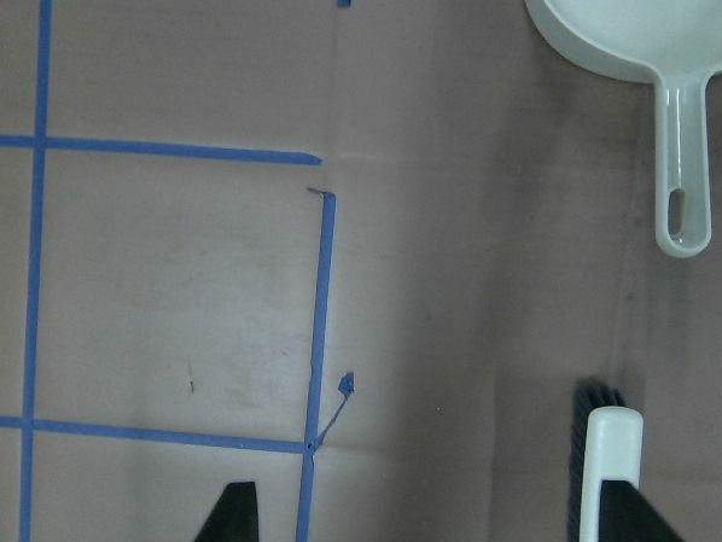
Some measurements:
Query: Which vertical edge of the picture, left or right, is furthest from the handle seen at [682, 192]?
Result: Left
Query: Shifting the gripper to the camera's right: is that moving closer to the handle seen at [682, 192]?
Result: Yes
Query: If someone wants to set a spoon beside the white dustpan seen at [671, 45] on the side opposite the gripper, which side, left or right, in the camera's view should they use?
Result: Right
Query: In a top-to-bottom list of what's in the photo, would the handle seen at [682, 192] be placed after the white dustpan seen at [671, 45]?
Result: Yes
